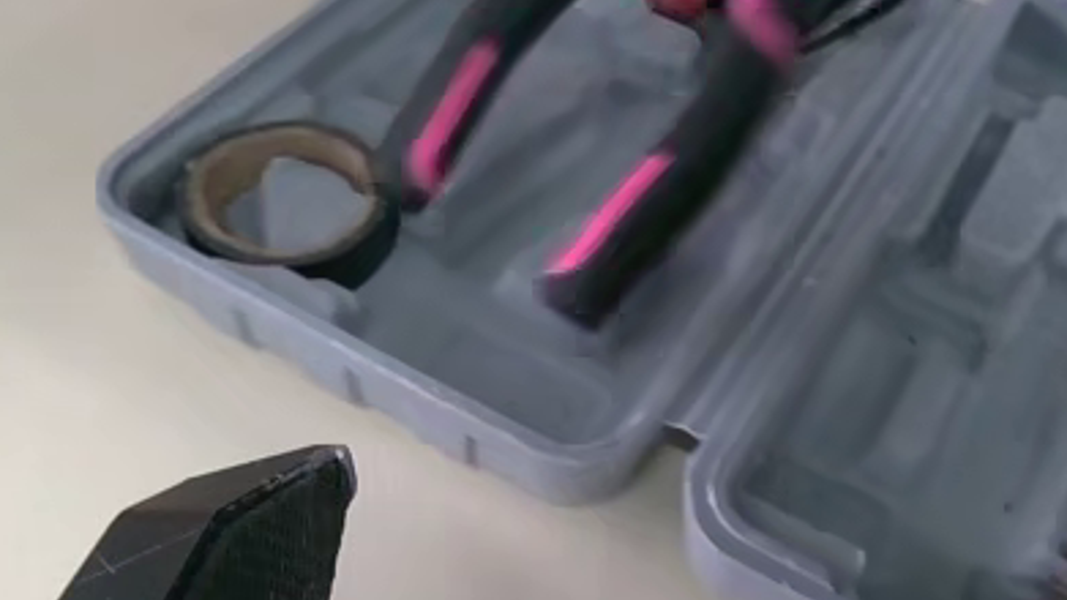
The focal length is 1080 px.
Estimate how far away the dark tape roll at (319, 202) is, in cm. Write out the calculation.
True size ≈ 4.4 cm
Edge pixels: (187, 174), (400, 220)
Apparent size = √((400 - 187)² + (220 - 174)²) = 218 px
Depth = focal length · true size / apparent size = 1080 · 4.4 / 218 = 21.8 cm
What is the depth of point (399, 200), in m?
0.209
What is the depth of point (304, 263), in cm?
20.4
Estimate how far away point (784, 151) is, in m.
0.247
